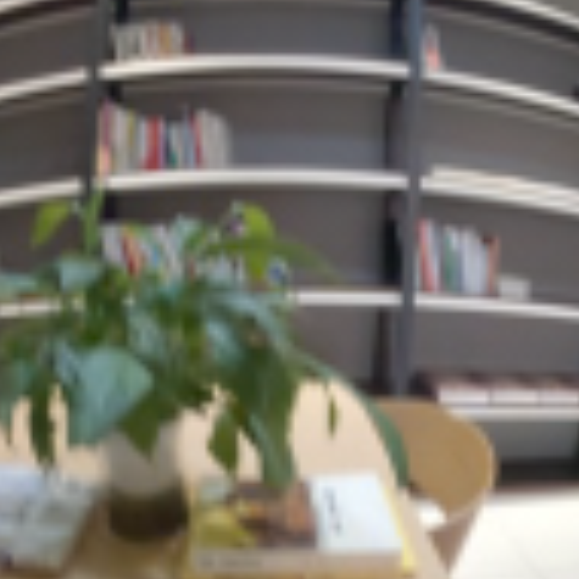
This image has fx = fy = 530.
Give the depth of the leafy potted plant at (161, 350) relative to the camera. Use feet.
1.1 ft.
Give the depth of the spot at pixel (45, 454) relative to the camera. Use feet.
1.3 ft.
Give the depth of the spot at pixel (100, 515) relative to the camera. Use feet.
1.8 ft.
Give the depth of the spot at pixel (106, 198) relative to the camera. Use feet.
6.3 ft.
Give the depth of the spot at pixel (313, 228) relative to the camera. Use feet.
6.9 ft.
